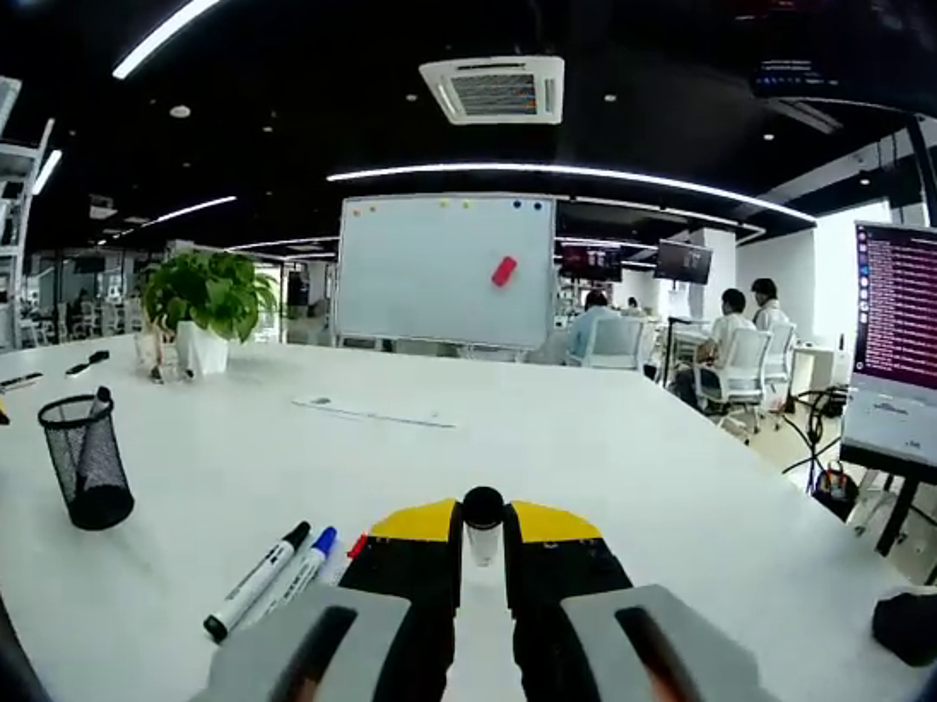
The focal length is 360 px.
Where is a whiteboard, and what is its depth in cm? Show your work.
Location: (421, 255)
Endpoints: (441, 341), (452, 193)
Span in the image = √((452 − 441)² + (341 − 193)²) = 148 px
True span ≈ 59.9 cm
Distance = focal length × true span ÷ span in the image = 360 × 59.9 ÷ 148 = 145.7 cm
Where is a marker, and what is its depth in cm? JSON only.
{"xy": [243, 596], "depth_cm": 14.1}
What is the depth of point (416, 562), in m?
0.070
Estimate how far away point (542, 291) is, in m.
1.328
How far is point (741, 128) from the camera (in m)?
2.224
